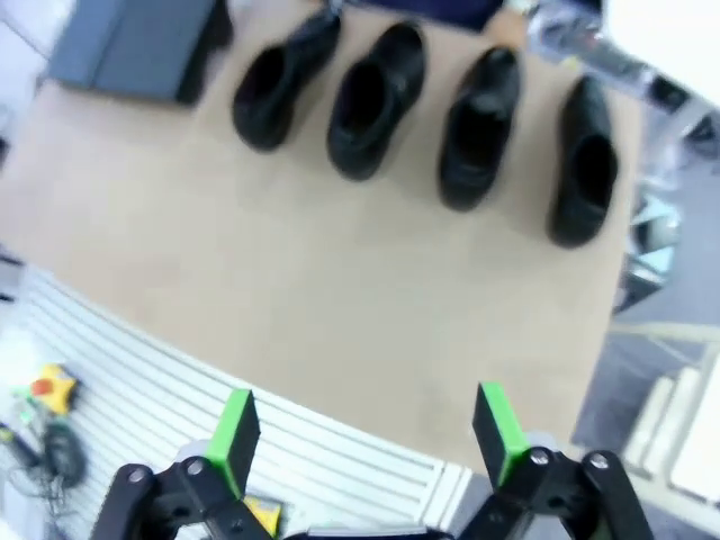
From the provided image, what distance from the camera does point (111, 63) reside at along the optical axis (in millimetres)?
541

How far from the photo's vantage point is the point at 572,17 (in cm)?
144.7

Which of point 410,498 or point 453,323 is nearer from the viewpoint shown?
point 453,323

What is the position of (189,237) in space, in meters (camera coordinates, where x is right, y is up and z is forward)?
(-0.242, 0.058, 0.545)

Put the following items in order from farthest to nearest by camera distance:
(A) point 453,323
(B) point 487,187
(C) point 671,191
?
(C) point 671,191 > (A) point 453,323 > (B) point 487,187

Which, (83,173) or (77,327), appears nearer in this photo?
(83,173)

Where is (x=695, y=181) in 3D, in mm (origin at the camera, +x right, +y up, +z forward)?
(1477, 425, 1312)

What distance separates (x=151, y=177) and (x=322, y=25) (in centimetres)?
35.2

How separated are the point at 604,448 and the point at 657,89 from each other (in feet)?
5.068

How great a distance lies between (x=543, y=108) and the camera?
0.511 metres

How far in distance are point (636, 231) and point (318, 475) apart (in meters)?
0.937

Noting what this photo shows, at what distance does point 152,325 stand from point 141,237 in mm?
136

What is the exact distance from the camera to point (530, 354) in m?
0.464

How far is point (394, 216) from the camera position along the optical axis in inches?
20.17

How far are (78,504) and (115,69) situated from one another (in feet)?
2.902

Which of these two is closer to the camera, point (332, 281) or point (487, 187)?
point (487, 187)

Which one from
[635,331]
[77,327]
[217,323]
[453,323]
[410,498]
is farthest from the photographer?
[635,331]

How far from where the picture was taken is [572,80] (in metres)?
0.512

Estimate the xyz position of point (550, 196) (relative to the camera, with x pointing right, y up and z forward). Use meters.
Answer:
(0.253, 0.109, 0.491)

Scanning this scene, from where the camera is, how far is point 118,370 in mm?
679

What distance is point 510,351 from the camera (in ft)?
1.536

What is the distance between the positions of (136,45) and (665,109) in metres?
1.927

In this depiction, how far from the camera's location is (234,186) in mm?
548
